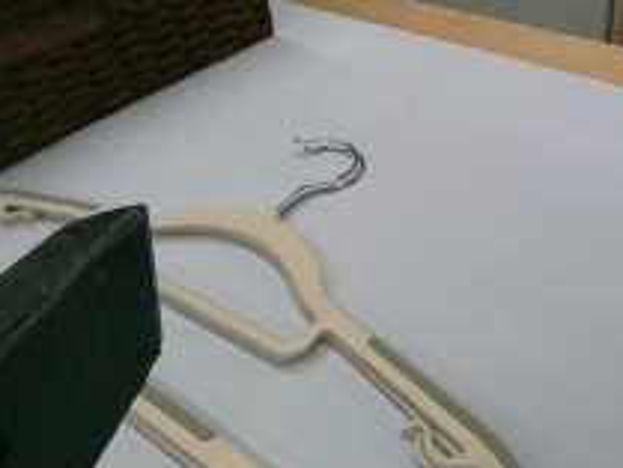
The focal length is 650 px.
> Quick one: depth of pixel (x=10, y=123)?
approximately 45.9 centimetres
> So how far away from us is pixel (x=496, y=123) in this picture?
approximately 41.7 centimetres
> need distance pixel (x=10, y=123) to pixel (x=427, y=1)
approximately 148.4 centimetres
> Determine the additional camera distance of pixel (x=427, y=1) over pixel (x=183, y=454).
approximately 145.2 centimetres
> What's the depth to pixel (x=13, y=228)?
approximately 42.0 centimetres
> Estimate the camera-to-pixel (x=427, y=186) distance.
approximately 38.0 centimetres
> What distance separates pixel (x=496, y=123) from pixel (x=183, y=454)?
approximately 27.7 centimetres
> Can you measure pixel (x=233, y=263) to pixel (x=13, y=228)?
approximately 15.4 centimetres
